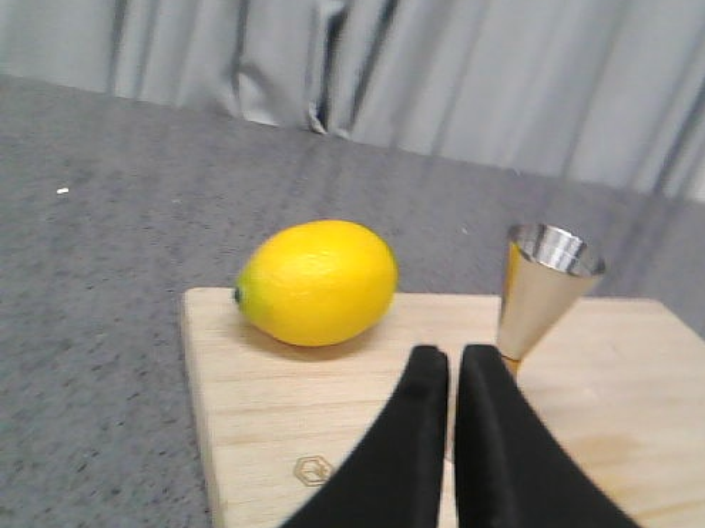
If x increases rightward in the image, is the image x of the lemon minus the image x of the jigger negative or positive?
negative
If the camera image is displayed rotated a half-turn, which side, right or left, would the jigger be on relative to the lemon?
left
